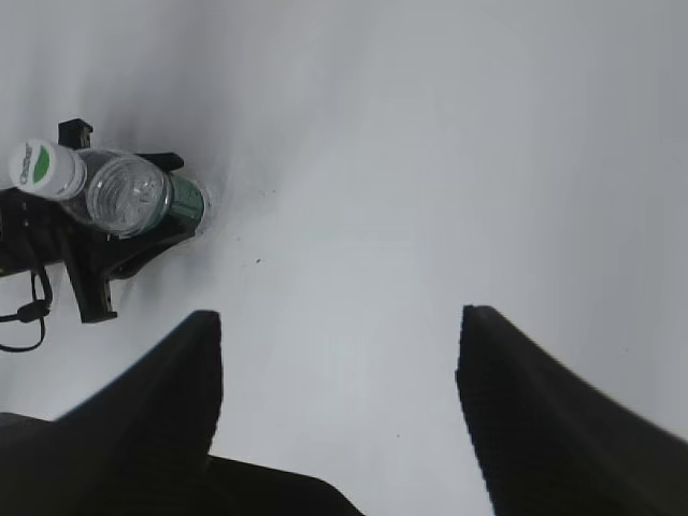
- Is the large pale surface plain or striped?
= Plain
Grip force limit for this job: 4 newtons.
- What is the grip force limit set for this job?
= 4 newtons
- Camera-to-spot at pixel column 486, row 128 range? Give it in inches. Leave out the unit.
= 16.3
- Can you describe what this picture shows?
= A clear bottle with a white top is held in a black device at the left of a mostly bare, pale surface, with dark gripper fingers in the foreground.
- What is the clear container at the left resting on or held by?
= It is held by a black gripper-like device.
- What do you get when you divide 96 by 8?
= Dividing 96 by 8 gives 12.
